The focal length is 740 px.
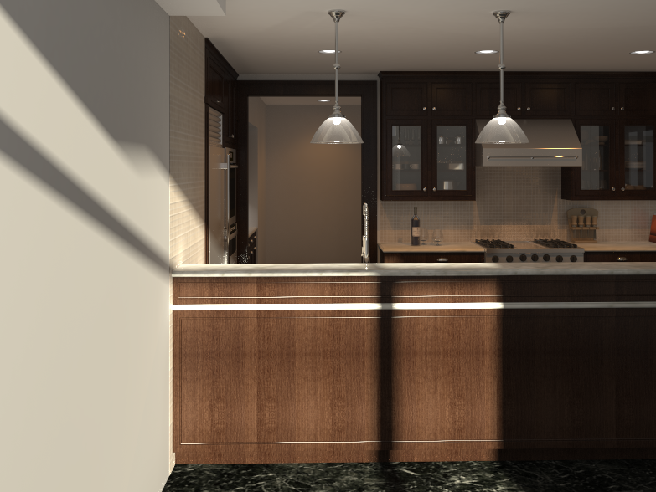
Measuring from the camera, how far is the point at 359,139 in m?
4.28

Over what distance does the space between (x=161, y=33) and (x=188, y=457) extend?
235cm

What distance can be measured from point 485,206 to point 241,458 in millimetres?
4058

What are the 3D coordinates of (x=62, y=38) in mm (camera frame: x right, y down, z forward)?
(-834, -650, 2268)

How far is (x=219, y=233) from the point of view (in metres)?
6.04

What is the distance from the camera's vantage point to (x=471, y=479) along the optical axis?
411 cm

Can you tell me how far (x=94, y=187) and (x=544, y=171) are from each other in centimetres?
566

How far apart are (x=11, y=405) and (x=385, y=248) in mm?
5146

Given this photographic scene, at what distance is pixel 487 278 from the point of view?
13.6ft

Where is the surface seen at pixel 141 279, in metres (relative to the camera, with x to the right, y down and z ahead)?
(-0.85, 0.15, 3.40)

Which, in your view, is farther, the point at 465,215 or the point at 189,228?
the point at 465,215

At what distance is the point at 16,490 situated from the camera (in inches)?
81.0

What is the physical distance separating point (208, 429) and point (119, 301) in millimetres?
1437

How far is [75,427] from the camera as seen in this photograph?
2.54 metres

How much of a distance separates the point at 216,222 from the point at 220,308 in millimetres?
1844

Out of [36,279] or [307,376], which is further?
[307,376]

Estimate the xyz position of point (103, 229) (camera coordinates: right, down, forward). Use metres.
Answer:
(-0.84, -0.06, 2.78)

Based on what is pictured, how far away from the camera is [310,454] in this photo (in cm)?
433

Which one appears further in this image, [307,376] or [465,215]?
[465,215]

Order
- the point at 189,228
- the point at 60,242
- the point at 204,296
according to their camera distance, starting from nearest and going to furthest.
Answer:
the point at 60,242 → the point at 204,296 → the point at 189,228

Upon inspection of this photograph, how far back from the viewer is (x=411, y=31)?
4.90 m

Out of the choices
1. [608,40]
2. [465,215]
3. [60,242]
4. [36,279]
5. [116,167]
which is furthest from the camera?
[465,215]

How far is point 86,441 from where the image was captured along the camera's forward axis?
2.66 meters
